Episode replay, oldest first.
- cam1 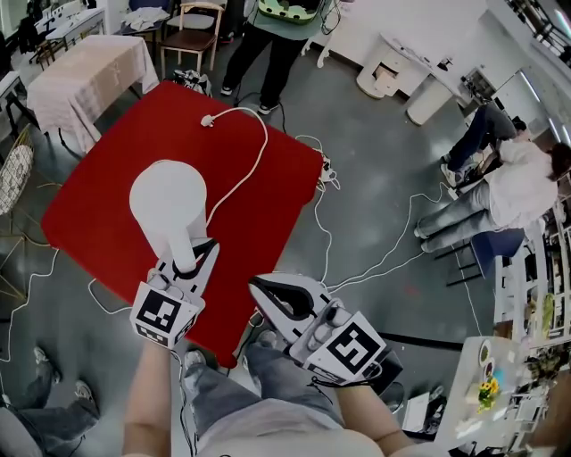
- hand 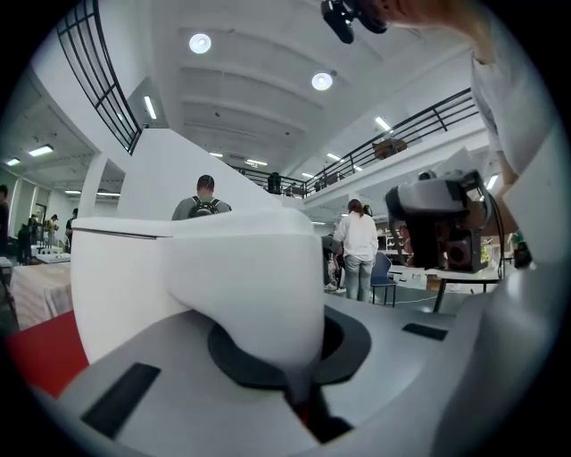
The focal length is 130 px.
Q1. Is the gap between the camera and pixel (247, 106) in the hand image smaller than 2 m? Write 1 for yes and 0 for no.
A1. 0

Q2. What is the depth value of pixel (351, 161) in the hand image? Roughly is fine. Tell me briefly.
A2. 3.4 m, roughly.

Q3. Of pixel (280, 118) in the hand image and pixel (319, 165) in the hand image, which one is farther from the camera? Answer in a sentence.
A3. I think pixel (319, 165) in the hand image.

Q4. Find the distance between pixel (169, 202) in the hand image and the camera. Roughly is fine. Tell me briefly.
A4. Roughly 2.1 m.

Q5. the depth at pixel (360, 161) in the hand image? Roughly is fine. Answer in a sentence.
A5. The depth is 3.5 m.

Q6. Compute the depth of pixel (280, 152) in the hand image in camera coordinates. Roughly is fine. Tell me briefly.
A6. About 5.6 m from the camera.

